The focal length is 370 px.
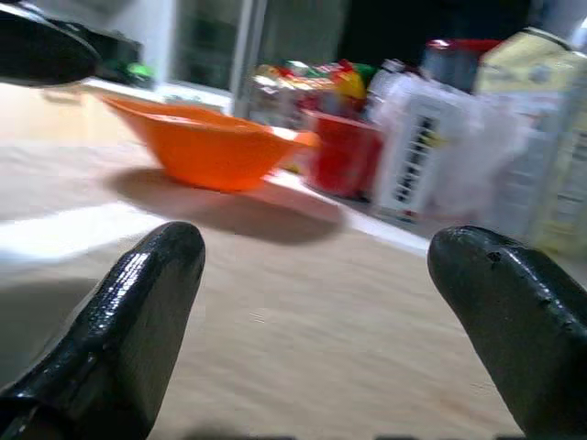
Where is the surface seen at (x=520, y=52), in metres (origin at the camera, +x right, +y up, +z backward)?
(0.253, 0.181, -0.409)

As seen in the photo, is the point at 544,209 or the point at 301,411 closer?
the point at 301,411

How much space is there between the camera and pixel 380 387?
0.125 meters

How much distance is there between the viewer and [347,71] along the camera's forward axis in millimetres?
519

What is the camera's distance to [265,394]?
0.112 meters

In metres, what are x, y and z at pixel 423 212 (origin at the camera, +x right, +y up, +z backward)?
(0.129, 0.004, -0.364)

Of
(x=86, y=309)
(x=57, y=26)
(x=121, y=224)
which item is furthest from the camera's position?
(x=121, y=224)

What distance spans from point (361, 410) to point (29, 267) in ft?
0.462

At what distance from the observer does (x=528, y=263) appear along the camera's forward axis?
0.233 feet

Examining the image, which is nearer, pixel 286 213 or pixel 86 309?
pixel 86 309

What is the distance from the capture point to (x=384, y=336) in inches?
6.19

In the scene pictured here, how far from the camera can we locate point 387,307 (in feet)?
0.605

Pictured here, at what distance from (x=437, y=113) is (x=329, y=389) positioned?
27.8 cm

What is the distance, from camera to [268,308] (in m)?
0.160

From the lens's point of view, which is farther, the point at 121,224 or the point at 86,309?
the point at 121,224

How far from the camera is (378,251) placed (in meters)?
0.267

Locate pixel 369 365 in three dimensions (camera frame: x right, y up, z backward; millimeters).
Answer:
(28, -55, -136)

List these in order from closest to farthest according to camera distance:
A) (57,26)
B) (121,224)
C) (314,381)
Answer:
(314,381)
(57,26)
(121,224)

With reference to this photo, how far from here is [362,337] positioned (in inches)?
6.03

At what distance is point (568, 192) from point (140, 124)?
39.2cm

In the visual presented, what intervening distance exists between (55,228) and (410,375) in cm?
18.3
